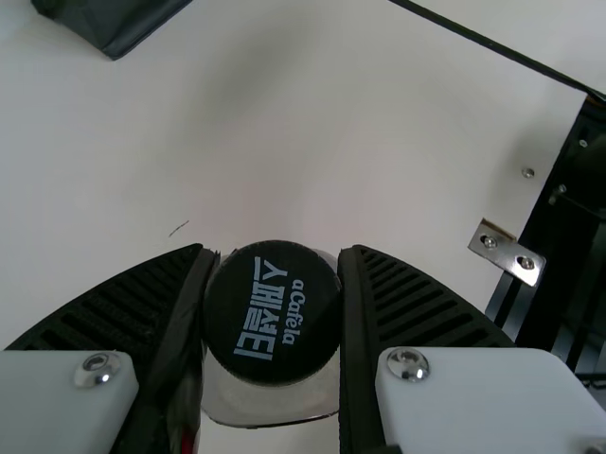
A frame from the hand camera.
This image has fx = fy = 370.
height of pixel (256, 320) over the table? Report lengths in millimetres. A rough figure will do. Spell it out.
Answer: two hundred thirty-two millimetres
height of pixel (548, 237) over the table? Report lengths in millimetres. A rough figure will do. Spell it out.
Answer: zero millimetres
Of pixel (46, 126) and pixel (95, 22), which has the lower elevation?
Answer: pixel (46, 126)
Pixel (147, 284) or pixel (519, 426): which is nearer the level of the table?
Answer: pixel (147, 284)
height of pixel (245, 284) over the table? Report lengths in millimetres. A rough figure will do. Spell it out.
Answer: two hundred thirty-one millimetres
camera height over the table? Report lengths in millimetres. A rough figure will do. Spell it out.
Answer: three hundred thirty-three millimetres
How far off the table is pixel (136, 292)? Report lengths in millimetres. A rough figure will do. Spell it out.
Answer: two hundred thirty-six millimetres
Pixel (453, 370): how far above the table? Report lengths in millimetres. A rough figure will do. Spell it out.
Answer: two hundred sixty-three millimetres
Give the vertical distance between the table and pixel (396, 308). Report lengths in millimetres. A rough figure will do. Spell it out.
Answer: two hundred forty-two millimetres
